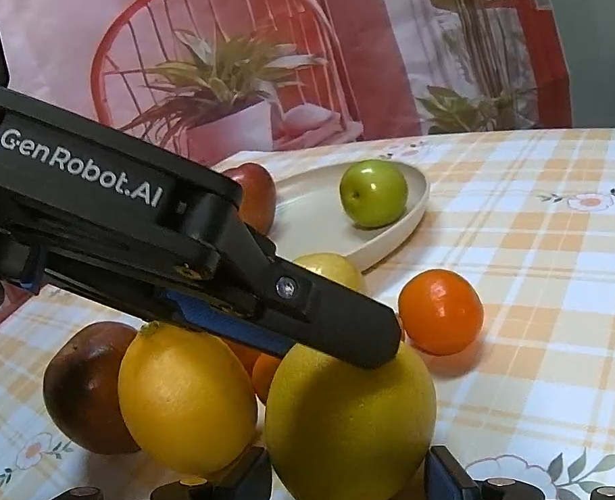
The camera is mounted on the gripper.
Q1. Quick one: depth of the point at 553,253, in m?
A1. 0.255 metres

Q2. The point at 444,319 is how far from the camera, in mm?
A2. 199 millimetres

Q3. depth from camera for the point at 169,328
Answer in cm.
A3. 18.6 centimetres

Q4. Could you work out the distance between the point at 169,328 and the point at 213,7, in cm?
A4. 69.8 centimetres

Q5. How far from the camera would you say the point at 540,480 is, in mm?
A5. 139 millimetres

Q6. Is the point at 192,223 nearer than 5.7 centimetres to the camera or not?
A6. no

